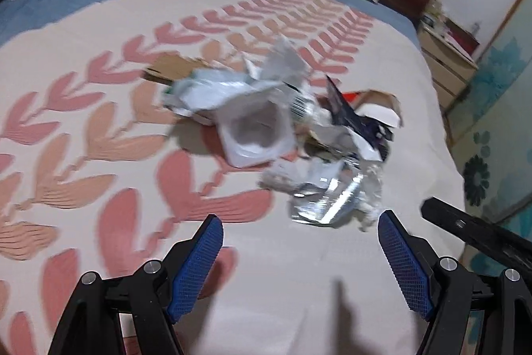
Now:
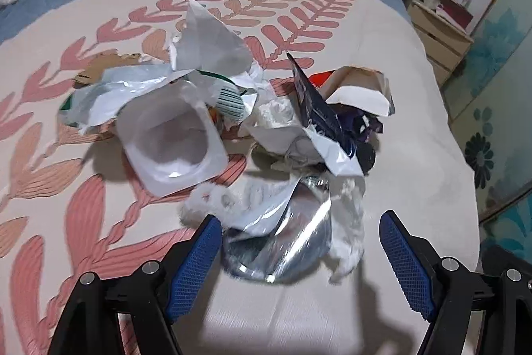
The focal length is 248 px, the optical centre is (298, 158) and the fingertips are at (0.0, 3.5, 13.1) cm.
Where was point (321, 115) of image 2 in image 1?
[352, 122]
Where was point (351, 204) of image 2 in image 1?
[375, 177]
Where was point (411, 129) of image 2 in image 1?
[415, 141]
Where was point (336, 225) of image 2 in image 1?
[362, 192]
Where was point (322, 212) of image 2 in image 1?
[355, 182]
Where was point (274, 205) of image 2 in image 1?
[326, 175]
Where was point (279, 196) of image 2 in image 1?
[329, 170]
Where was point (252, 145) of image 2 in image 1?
[305, 138]
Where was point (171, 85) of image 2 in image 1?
[265, 91]
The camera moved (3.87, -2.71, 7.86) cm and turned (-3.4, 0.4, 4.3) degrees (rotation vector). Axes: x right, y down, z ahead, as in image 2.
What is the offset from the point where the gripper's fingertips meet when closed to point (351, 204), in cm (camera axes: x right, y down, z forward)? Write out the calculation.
In image 1: (375, 177)
Lens distortion: small
Corrected for the turn = (375, 177) rotated by (3.4, -0.4, -4.3) degrees = (374, 157)
Disparity in y = 157 − 204 = -47 px
Pixels from centre = 157 − 158 = -1 px
Depth = (focal length × move down − pixels from centre × move ahead) ÷ disparity = (248 × (-2.71) − (-1) × 7.86) ÷ (-47) = (-672.08 − (-7.86)) ÷ (-47) = -664.22 ÷ (-47) = 14.1 cm
Right of the camera = (x − centre x) × depth ÷ focal length = (351 − 298) × 14.1 ÷ 248 = 3.0 cm
Down from the camera = (y − centre y) × depth ÷ focal length = (204 − 158) × 14.1 ÷ 248 = 2.6 cm
Offset = (right, down, depth) − fingertips = (3.0, 2.6, 14.1) − (0.0, 3.5, 13.1) = (3.0, -0.9, 1.0) cm
Between the fingers? maybe
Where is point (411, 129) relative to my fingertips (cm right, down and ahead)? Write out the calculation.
In image 1: (415, 141)
Lens distortion: too large to triangulate
Depth ≈ 29.7 cm
Right of the camera ≈ 14.6 cm
Down from the camera ≈ -3.7 cm
Offset = (right, down, depth) − fingertips = (14.6, -3.7, 29.7) − (0.0, 3.5, 13.1) = (14.6, -7.2, 16.6) cm
Between the fingers? no
